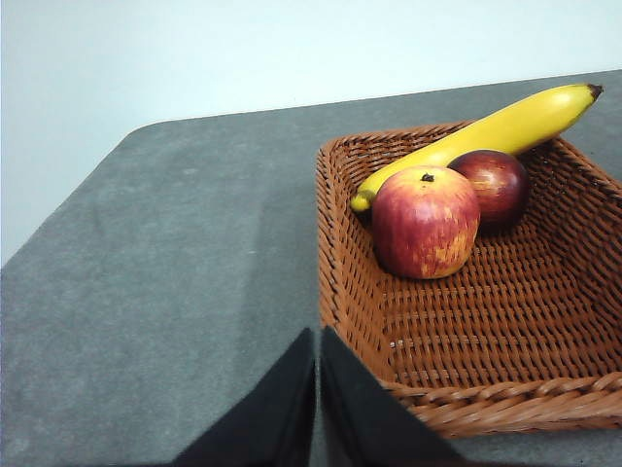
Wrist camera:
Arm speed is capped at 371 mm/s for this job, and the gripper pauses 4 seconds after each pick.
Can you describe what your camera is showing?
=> A brown woven basket holding a yellow banana and two reddish round fruits sits on a grey surface, with a dark gripper at the bottom edge.
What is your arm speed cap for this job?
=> 371 mm/s
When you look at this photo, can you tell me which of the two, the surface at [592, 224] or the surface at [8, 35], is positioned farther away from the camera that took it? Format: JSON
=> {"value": "surface at [8, 35]"}
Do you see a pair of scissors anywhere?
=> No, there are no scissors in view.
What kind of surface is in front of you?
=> It is a plain, dark grey surface like a tabletop.
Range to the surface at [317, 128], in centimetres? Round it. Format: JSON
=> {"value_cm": 62}
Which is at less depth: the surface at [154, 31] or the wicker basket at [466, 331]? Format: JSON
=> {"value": "wicker basket at [466, 331]"}
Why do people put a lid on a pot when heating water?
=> A lid keeps the heat in so the water boils sooner.
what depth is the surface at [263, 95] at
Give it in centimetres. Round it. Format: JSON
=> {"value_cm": 68}
